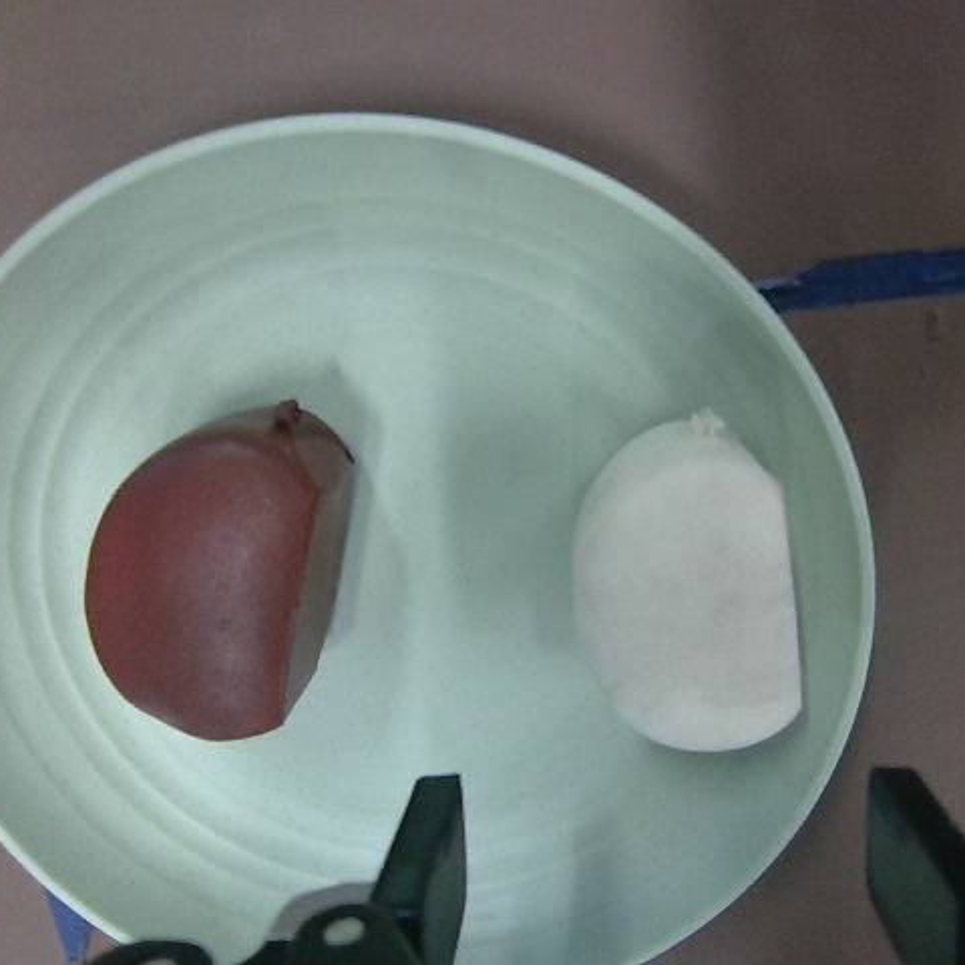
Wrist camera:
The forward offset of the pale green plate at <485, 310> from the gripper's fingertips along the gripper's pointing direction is 4.2 cm.
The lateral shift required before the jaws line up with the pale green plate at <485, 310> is 3.4 cm left.
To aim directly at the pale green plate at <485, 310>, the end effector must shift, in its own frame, up.
